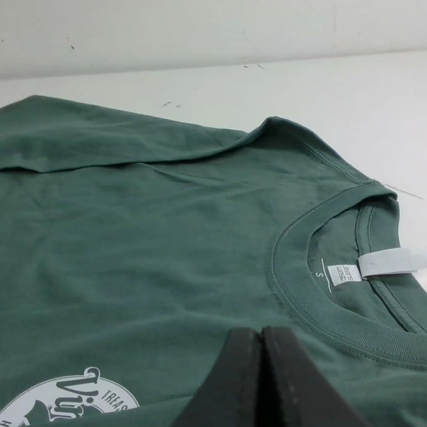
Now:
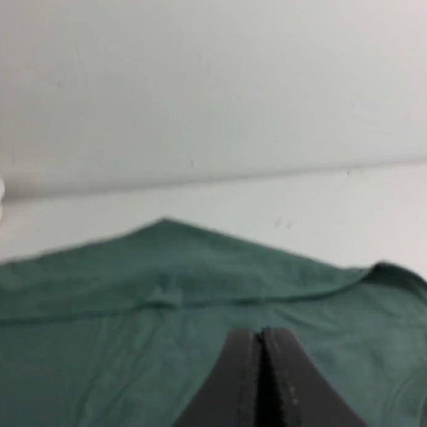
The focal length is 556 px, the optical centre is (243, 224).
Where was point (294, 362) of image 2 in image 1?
on the gripper
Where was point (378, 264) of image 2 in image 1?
[268, 122]
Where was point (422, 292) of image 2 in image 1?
[314, 151]
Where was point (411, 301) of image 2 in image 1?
[303, 159]
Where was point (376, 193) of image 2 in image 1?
[273, 79]
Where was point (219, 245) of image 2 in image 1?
[96, 119]
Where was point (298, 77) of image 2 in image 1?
out of view
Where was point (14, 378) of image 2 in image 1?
out of view
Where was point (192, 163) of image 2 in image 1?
[72, 48]
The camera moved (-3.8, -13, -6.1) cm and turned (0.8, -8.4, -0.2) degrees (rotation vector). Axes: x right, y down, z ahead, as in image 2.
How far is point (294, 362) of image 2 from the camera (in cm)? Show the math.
Match in image 1: it moves with the camera, so can't triangulate
Depth by eye ≈ 9.8 cm
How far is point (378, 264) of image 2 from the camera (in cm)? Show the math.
Match in image 1: (268, 122)
Lens distortion: small
With the camera's turn undone = (268, 122) rotated by (-0.8, 8.4, 0.2) degrees = (351, 129)
Disparity in y = 129 − 264 = -135 px
Pixels from centre = 129 − 224 = -95 px
Depth = (focal length × move down − pixels from centre × move ahead) ÷ disparity = (556 × (-13) − (-95) × (-6.1)) ÷ (-135) = (-7228 − 579.5) ÷ (-135) = -7807.5 ÷ (-135) = 57.8 cm
